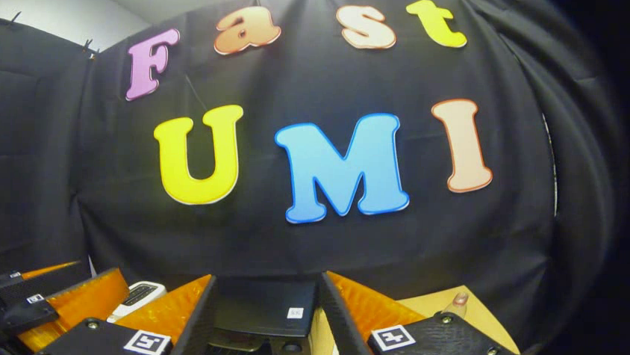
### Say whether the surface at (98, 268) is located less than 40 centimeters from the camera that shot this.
No

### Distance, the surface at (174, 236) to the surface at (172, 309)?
Around 69.9 centimeters

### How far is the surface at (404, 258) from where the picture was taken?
Around 65.2 centimeters

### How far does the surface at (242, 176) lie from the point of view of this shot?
Around 65.5 centimeters

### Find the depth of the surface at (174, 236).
Around 65.9 centimeters

